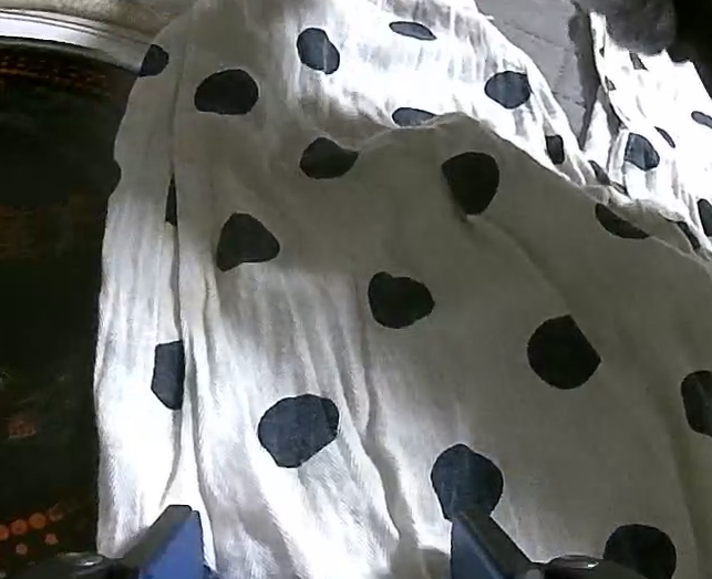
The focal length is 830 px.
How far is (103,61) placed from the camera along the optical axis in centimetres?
29.1

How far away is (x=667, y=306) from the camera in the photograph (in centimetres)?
21.1

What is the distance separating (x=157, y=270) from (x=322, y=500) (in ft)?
0.263

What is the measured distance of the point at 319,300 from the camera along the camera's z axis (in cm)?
20.7

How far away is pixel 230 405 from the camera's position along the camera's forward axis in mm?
188

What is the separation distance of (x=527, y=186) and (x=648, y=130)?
0.404 ft

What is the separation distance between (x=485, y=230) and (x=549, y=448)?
7.1 centimetres

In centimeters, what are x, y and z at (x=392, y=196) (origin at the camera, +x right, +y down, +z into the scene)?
(1.1, -2.7, 23.7)

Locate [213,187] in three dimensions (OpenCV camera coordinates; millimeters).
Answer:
(-42, -30, 238)

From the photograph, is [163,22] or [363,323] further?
[163,22]

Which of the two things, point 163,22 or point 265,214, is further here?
point 163,22

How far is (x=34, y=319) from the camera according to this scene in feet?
0.662

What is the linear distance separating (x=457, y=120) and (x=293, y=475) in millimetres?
128

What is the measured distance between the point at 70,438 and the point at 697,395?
15.3 centimetres

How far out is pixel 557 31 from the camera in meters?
0.404

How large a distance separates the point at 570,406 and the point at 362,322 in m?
0.055

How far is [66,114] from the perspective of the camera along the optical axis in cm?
26.3

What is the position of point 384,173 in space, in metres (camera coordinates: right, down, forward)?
(0.009, -0.034, 0.242)

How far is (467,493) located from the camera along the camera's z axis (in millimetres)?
178

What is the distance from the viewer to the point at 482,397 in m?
0.195
